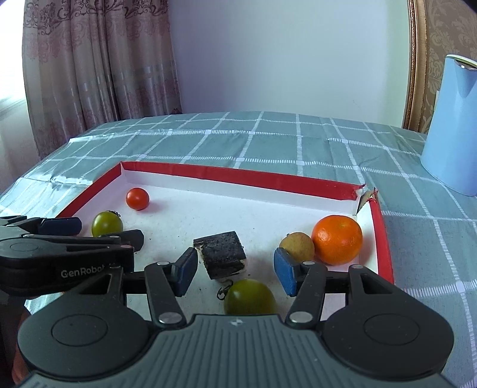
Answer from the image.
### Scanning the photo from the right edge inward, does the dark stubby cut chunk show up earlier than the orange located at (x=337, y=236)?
no

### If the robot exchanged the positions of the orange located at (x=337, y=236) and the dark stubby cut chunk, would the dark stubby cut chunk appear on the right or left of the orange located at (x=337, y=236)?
right

